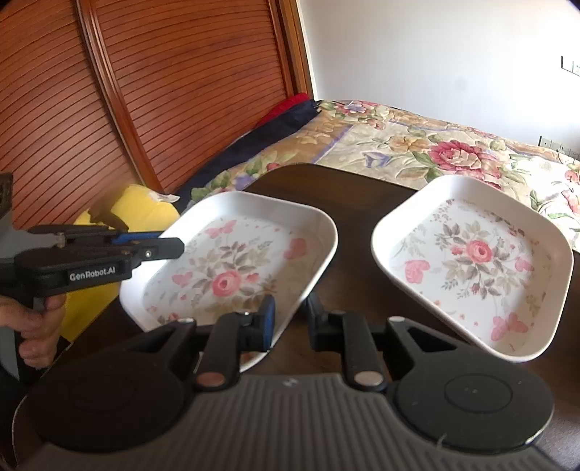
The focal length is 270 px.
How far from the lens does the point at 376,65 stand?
4.879 feet

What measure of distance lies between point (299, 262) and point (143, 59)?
0.690m

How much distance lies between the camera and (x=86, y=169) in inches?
19.35

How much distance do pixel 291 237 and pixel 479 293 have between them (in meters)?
0.135

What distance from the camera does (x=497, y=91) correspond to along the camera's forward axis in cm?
110.7

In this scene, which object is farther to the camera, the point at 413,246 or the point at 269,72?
the point at 269,72

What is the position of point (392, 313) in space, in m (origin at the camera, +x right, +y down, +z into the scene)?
(0.059, 0.045, 0.152)

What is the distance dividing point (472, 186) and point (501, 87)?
5.482 feet

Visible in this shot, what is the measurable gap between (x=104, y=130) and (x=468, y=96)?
186.2 cm

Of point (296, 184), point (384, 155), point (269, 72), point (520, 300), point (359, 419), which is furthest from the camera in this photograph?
point (269, 72)

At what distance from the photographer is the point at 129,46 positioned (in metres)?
0.433

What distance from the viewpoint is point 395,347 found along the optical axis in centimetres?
7.5

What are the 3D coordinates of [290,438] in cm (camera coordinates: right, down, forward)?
(-0.1, 3.7, 4.0)

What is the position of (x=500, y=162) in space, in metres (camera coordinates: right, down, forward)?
(0.698, -0.267, 0.690)

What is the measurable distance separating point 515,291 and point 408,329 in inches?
5.00

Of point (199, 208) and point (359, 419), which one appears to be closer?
point (359, 419)

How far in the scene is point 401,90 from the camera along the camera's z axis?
1522 mm

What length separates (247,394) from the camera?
0.172ft

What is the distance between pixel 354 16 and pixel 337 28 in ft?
0.526

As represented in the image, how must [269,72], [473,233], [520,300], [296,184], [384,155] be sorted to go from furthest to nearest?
[269,72]
[384,155]
[296,184]
[473,233]
[520,300]

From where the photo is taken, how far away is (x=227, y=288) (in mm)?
166

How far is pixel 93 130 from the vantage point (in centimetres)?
47.1

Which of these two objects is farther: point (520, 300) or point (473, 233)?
point (473, 233)
